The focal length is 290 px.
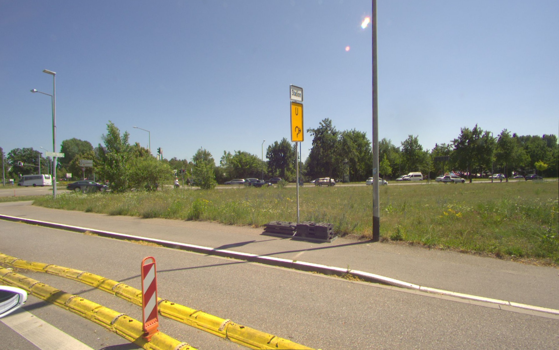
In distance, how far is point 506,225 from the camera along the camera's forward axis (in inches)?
309

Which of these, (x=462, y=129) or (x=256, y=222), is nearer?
(x=256, y=222)

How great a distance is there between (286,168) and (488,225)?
71.8 m

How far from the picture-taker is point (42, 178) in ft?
230

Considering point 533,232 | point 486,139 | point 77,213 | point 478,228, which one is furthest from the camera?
point 486,139

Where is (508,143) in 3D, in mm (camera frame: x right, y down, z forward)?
(45159, -7062, 56378)

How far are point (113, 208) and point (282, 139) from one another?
58859 millimetres

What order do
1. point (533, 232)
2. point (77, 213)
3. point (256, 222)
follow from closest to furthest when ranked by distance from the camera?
point (533, 232) < point (256, 222) < point (77, 213)

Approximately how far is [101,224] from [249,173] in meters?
65.5

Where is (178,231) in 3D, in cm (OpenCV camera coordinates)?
(-288, 138, 807)

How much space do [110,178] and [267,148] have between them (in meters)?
47.6

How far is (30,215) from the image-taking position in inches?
473

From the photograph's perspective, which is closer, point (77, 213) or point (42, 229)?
point (42, 229)

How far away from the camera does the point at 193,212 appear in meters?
9.93

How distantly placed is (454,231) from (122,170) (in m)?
24.7

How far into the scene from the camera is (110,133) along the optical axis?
24.3 metres

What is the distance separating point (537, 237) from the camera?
6.20 meters

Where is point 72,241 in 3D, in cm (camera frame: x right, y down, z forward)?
(-537, 152, 739)

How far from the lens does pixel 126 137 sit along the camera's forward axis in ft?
82.5

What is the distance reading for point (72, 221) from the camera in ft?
33.4

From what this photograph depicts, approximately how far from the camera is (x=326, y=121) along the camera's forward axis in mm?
46081

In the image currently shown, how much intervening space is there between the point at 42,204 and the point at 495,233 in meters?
21.3

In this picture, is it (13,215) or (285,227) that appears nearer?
(285,227)
